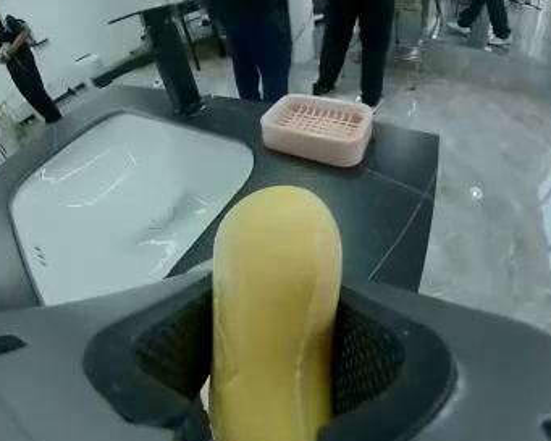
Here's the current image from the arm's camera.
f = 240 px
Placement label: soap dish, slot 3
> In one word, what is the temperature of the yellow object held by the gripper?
Unknown
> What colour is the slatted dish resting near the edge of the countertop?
The slatted dish is pale pink.
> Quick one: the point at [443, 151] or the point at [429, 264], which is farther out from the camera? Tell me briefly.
The point at [443, 151] is further away.
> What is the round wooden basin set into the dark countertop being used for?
The basin is white and glossy, not wooden.
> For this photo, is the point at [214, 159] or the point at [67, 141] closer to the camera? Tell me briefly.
Going with the point at [214, 159].
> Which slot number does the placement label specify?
Slot 3
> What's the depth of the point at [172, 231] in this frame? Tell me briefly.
Estimated at 0.249 meters.
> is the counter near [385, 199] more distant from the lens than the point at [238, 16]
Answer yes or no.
no
